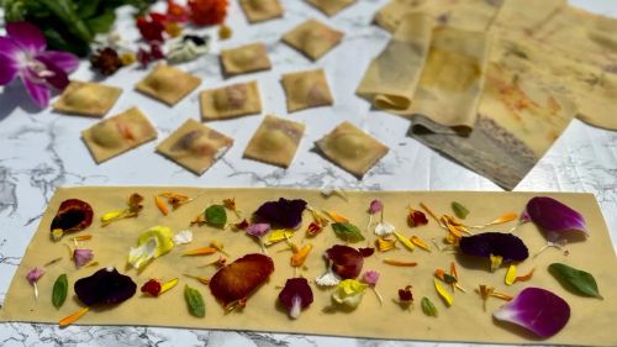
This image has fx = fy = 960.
distance camera the pink petal at (61, 59)
In meters, please. 0.720 metres
Which of the green leaf at (575, 279) and the square ravioli at (119, 135) is the camera farther from? The square ravioli
Let me know the length of the purple petal at (536, 311). In meters, please. 0.045 metres
